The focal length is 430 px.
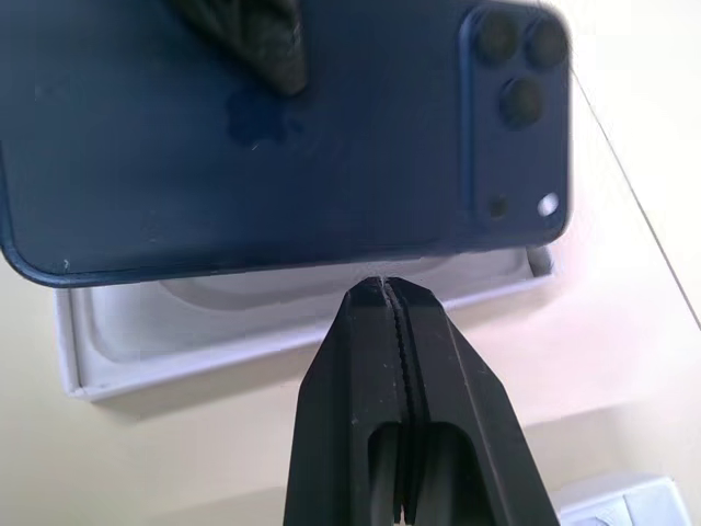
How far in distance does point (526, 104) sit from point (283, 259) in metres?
0.084

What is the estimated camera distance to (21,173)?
0.300ft

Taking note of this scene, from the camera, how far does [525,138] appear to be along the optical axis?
12.7cm

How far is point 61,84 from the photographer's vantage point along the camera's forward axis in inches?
3.59

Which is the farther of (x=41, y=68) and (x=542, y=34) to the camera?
(x=542, y=34)

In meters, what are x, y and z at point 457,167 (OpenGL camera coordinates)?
(0.032, 0.027, -0.121)

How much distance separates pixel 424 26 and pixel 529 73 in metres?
0.036

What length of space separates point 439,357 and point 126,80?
0.287 feet

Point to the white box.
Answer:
(273, 330)

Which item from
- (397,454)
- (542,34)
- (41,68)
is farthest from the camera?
(542,34)

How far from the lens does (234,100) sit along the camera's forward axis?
9.9 centimetres

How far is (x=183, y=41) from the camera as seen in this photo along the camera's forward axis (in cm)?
9.5

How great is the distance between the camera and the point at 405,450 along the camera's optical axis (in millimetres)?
60

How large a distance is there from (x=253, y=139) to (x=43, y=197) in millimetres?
47

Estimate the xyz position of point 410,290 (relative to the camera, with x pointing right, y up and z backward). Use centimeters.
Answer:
(1.3, -0.5, -8.3)

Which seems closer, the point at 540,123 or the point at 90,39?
the point at 90,39

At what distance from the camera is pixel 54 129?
0.301 feet

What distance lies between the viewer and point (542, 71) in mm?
127
